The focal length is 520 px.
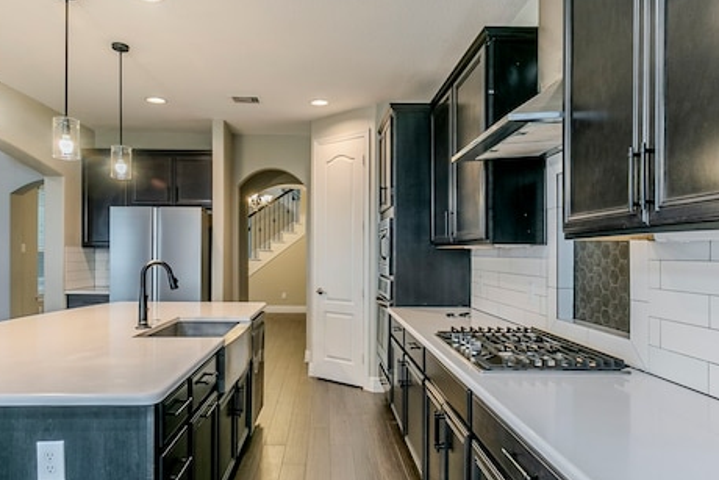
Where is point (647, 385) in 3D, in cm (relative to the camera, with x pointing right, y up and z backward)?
(90, -46, -168)

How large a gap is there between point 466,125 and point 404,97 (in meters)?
2.08

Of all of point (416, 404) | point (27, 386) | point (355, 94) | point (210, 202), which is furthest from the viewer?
point (210, 202)

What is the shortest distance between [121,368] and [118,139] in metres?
5.26

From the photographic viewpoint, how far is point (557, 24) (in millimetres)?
2121

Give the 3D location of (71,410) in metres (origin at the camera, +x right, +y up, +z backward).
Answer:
(-0.86, -0.51, -1.48)

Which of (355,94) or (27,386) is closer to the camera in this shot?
(27,386)

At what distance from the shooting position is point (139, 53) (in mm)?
3844

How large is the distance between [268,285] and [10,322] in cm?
904

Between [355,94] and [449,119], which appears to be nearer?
[449,119]

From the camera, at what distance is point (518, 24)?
11.0 ft

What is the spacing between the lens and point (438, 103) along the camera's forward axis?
3.91 metres

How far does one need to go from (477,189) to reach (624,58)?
1.59m

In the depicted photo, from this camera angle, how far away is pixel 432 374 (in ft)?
8.30

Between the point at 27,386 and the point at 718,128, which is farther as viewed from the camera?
the point at 27,386

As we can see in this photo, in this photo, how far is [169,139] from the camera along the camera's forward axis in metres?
6.39

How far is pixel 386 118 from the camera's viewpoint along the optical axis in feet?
14.9

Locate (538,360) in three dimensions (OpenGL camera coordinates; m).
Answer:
(0.63, -0.43, -1.88)

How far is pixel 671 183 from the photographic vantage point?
122 cm

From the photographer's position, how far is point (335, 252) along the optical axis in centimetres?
542

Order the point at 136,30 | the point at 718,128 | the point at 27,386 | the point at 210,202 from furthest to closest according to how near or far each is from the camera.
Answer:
the point at 210,202
the point at 136,30
the point at 27,386
the point at 718,128

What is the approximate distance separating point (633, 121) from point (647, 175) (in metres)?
0.15

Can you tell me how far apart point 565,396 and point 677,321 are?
0.49m
